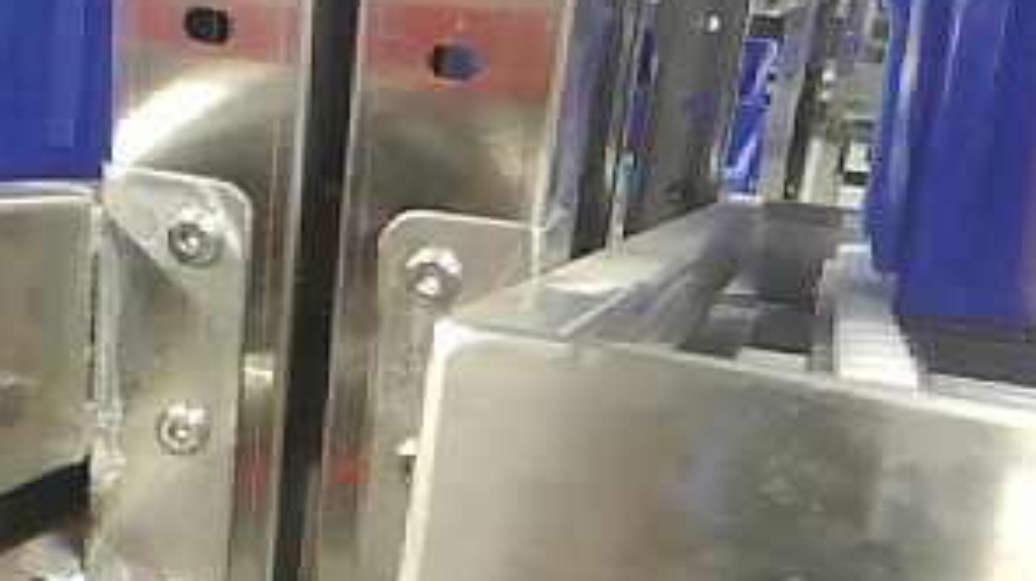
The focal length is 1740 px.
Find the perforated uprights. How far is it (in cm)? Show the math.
Pixel: (253, 176)
Opposite edges: (98, 249), (293, 259)
Size in pixels = √((293 - 98)² + (259 - 249)²) = 195 px
True size ≈ 4.7 cm
Distance from the camera = focal length · true size / size in pixels = 1740 · 4.7 / 195 = 41.9 cm
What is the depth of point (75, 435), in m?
0.45
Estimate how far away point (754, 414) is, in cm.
28.4
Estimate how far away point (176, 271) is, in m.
0.40
